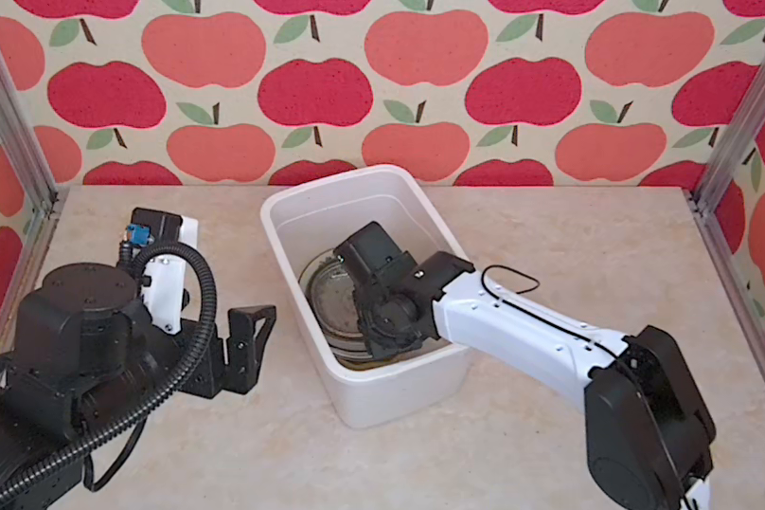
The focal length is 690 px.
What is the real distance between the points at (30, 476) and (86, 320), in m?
0.093
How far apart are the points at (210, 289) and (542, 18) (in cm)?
80.4
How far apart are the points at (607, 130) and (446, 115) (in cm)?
27.8
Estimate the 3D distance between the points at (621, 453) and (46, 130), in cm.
102.2
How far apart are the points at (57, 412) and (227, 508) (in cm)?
51.3
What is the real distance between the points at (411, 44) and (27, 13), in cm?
56.4
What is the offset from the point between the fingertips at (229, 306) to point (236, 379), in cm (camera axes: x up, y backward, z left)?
-5.3, 8.2, -1.8
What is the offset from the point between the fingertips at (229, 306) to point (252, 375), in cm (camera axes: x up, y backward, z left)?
-4.9, 8.5, -3.1
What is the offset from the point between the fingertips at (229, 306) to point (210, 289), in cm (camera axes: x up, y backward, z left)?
2.4, 19.4, -1.9
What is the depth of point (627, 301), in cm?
109.9
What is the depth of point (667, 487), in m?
0.543
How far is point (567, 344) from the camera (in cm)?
58.0
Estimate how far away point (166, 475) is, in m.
0.914
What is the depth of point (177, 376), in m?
0.406
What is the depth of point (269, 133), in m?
1.179
